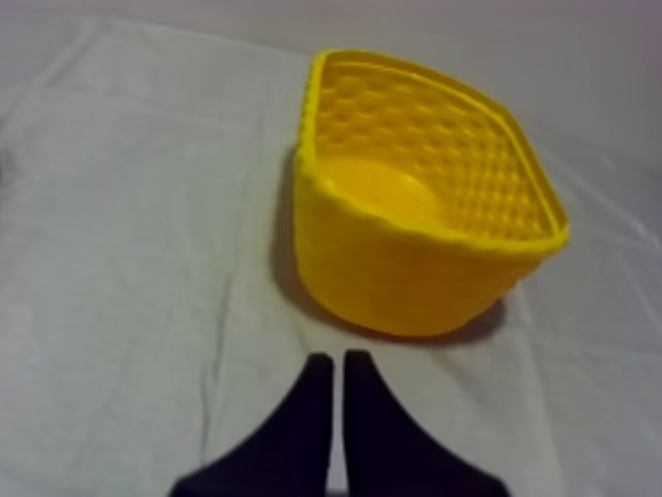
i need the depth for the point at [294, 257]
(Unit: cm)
38.6 cm.

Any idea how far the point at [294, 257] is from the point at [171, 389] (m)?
0.144 m.

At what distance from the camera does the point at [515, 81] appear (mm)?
672 mm.

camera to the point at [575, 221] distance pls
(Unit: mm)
543 mm.

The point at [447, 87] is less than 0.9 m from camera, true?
Yes.

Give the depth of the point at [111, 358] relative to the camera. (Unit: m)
0.285 m.

